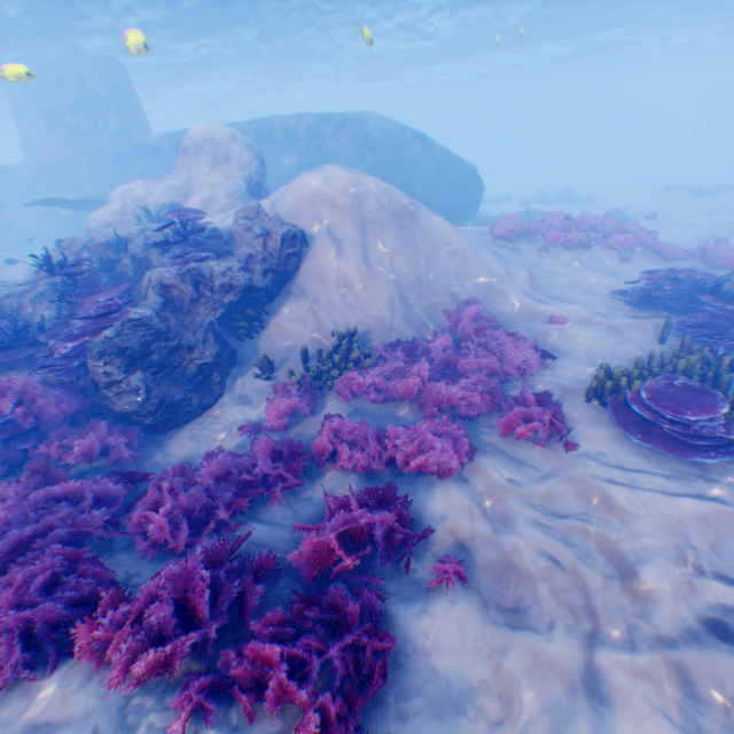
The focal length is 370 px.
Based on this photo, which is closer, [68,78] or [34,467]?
[34,467]

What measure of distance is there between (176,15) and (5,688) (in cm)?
3106

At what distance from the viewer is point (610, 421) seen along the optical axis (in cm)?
624

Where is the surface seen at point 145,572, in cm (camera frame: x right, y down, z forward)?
(-246, 228, 407)

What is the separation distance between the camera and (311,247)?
888 cm

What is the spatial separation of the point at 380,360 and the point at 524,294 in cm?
549

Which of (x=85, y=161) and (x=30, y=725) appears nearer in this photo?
(x=30, y=725)

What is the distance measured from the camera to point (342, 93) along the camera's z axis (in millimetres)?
48594

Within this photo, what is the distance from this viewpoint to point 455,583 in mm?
3834

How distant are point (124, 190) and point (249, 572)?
1805 centimetres

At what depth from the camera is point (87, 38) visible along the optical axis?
78.1 ft

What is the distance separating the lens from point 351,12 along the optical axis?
2341cm

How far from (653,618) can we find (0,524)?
7.03 metres

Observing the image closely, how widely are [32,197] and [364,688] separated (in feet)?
103

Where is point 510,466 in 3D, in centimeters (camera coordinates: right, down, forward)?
(219, 151, 558)

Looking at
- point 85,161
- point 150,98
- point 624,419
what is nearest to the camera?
point 624,419

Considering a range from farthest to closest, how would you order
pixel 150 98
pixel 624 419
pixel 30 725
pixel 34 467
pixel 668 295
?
pixel 150 98
pixel 668 295
pixel 624 419
pixel 34 467
pixel 30 725

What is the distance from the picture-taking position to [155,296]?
6973 millimetres

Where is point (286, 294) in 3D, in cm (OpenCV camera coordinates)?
(-193, -174, 877)

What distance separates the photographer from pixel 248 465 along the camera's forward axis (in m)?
5.24

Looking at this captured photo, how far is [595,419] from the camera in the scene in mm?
6336

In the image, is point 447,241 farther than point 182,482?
Yes

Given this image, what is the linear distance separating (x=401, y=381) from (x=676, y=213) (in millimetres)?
24432
